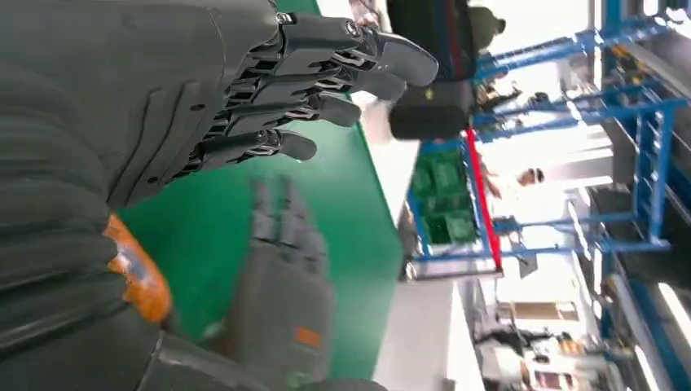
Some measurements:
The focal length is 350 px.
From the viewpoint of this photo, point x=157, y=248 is 32 cm away.
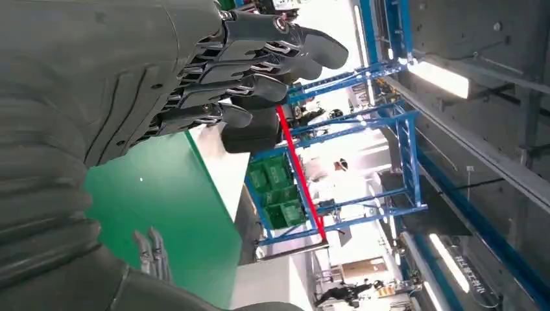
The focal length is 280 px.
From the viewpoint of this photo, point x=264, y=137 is 106 cm away.
